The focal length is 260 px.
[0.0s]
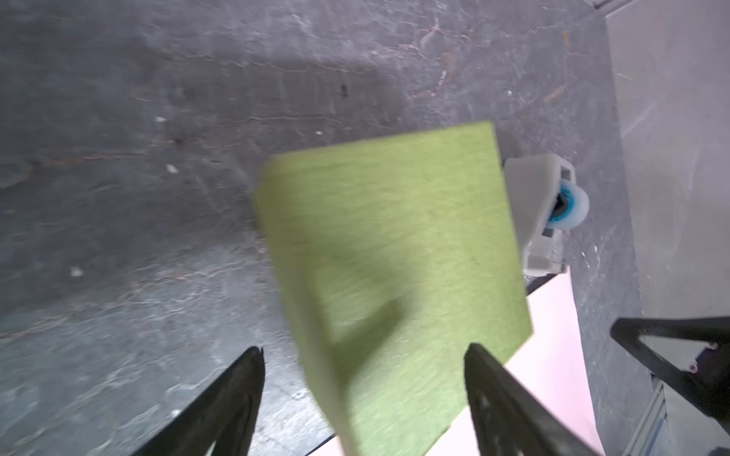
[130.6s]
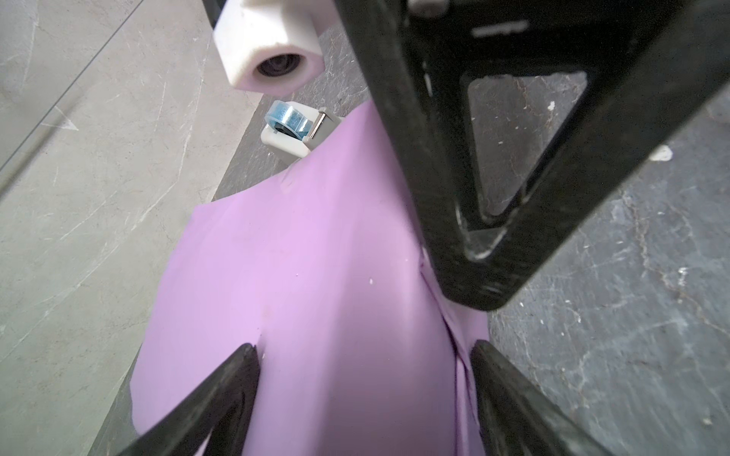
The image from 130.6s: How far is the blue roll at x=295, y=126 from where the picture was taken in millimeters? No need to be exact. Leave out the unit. 260
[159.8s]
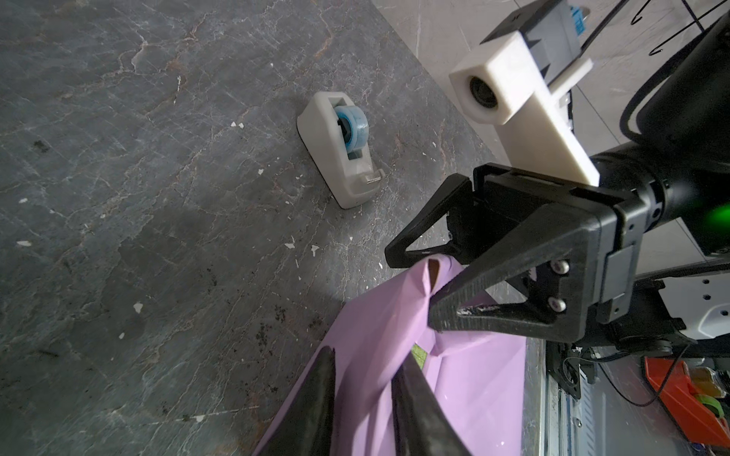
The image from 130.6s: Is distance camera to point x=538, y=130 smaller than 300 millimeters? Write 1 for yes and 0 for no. 1
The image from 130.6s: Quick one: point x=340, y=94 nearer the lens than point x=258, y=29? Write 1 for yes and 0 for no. 0
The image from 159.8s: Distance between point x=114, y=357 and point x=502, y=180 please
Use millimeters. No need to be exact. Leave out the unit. 256
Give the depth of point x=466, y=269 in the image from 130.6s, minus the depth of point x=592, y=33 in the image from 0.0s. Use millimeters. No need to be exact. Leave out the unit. -375
